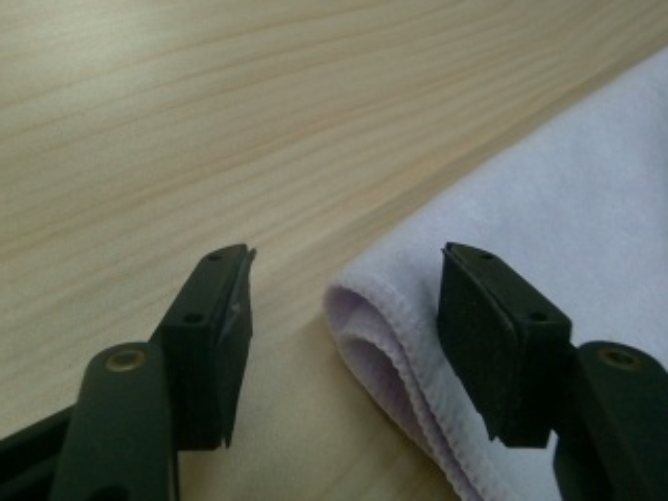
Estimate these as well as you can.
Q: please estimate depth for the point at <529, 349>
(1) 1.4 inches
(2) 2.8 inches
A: 2
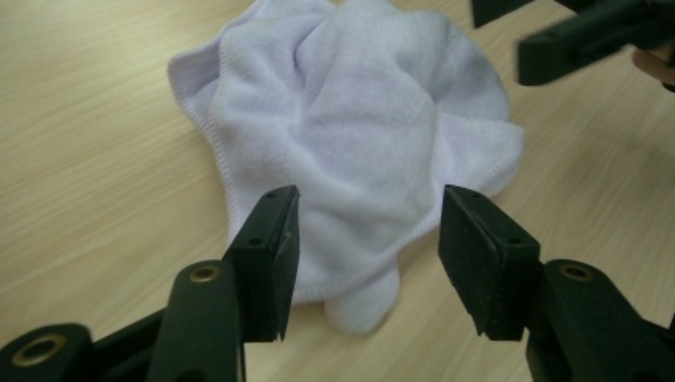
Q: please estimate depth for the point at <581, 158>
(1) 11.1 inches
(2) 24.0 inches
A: 1
